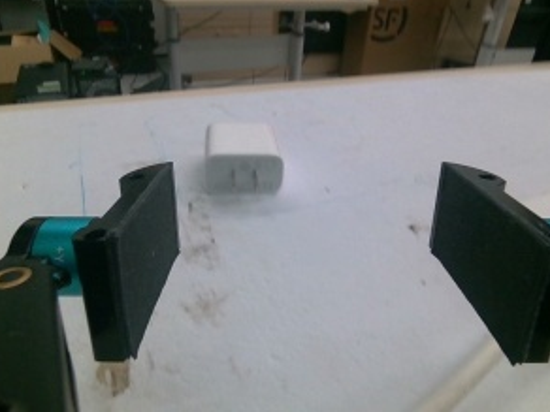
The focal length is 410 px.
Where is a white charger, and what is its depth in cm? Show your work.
Position in the image: (243, 153)
Opposite edges: (206, 158), (279, 158)
Span in the image = 279 - 206 = 73 px
Real span ≈ 4.3 cm
Distance = focal length · real span / span in the image = 410 · 4.3 / 73 = 24.2 cm
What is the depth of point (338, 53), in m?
2.770
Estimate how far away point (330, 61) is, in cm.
278.1
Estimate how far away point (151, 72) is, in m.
2.633
